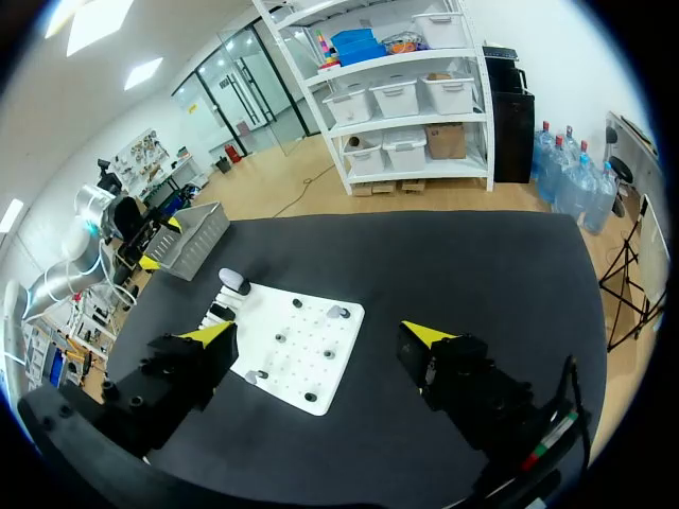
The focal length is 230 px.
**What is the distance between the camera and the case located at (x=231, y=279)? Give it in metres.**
roughly 0.359 meters

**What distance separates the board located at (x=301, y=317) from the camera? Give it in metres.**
roughly 0.315 meters

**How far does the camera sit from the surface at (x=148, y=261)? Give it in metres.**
roughly 0.322 meters

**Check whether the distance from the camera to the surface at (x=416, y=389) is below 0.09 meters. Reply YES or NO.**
NO

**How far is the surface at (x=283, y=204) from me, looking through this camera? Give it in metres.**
roughly 2.181 meters

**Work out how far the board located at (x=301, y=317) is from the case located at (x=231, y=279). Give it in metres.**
roughly 0.142 meters

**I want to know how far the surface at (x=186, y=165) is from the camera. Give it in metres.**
roughly 3.753 meters

